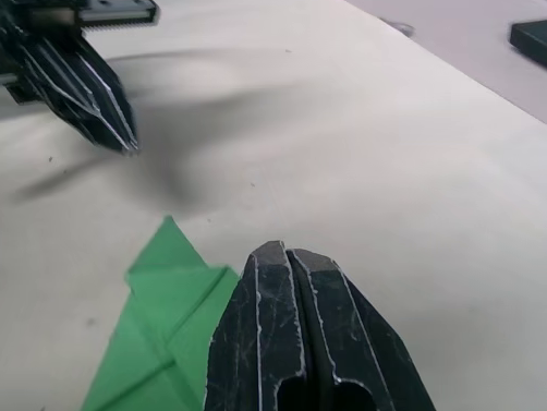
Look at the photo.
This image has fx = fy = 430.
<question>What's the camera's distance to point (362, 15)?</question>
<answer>roughly 35.4 centimetres</answer>
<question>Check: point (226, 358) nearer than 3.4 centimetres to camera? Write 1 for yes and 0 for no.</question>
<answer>0</answer>
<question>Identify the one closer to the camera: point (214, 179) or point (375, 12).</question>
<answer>point (214, 179)</answer>
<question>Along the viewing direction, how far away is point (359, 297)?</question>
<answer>roughly 7.4 centimetres</answer>
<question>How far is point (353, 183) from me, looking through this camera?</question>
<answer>roughly 21.2 centimetres</answer>
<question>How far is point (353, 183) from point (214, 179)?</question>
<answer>roughly 7.0 centimetres</answer>
